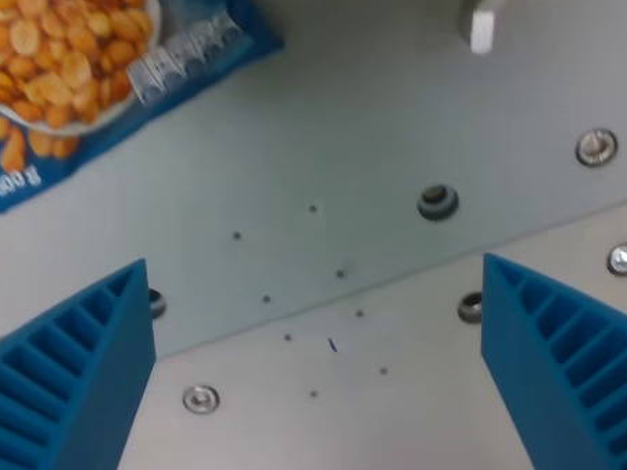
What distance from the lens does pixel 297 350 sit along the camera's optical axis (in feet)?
1.33

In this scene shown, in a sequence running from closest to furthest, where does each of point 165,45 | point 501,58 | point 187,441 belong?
point 165,45, point 501,58, point 187,441

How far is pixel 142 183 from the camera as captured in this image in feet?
1.18

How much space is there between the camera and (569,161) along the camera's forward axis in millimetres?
363

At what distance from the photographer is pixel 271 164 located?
1.172 ft

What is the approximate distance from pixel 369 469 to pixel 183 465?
0.10 metres

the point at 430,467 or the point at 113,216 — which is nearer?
the point at 113,216

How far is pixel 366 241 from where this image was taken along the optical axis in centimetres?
37.8

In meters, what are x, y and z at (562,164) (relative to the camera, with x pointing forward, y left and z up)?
(0.364, -0.108, 0.031)

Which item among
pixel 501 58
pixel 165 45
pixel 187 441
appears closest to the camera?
pixel 165 45

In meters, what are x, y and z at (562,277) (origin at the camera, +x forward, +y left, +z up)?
(0.393, -0.116, -0.020)

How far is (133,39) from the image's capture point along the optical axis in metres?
0.30

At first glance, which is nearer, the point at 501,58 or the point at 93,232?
the point at 501,58

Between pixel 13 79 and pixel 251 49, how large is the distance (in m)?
0.09

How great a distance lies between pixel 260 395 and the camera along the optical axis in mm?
419

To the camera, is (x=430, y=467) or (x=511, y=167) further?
(x=430, y=467)

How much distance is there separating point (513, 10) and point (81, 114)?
17.3 cm

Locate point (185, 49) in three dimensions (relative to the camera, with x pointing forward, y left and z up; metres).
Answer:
(0.307, 0.047, 0.068)

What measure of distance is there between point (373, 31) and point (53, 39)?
0.12m

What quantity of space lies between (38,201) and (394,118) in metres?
0.16

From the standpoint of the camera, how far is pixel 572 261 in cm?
38.8

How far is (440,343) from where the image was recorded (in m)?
0.41

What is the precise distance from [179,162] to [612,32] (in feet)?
0.60
